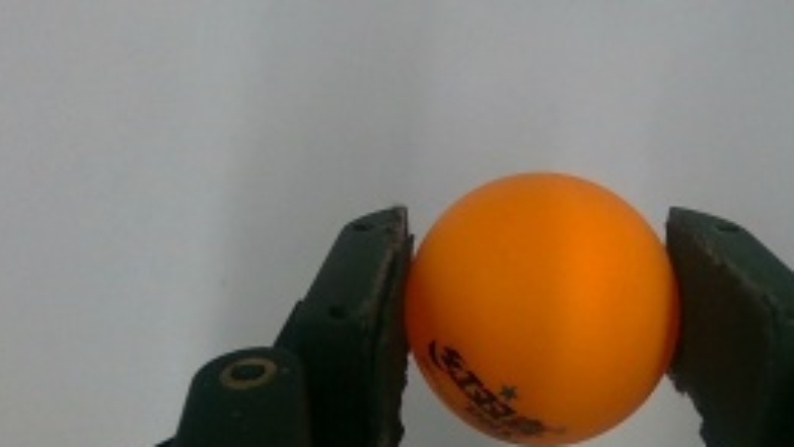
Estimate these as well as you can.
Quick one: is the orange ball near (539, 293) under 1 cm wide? No
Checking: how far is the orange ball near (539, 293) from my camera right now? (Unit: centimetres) Roughly 7.5 cm
